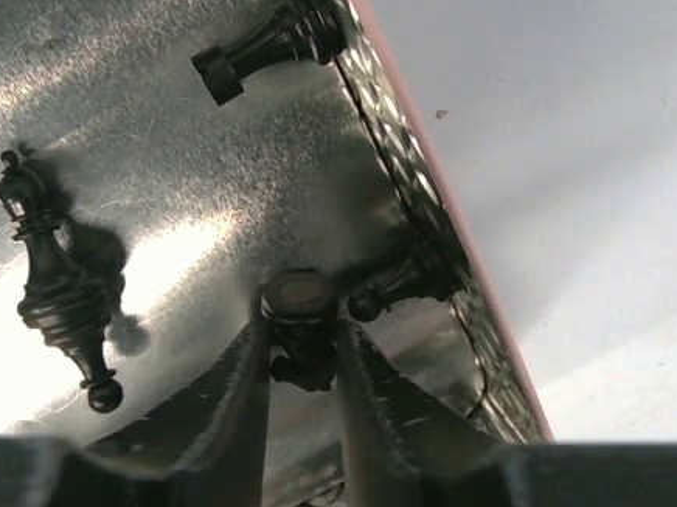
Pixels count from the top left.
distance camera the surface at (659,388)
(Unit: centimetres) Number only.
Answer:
18.3
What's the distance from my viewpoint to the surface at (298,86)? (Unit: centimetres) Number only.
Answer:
13.5
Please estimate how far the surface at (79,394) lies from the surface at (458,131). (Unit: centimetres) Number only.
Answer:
11.5
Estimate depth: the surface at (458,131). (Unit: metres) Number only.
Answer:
0.147
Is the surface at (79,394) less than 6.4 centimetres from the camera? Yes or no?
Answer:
no
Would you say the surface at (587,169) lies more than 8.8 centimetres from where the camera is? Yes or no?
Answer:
yes
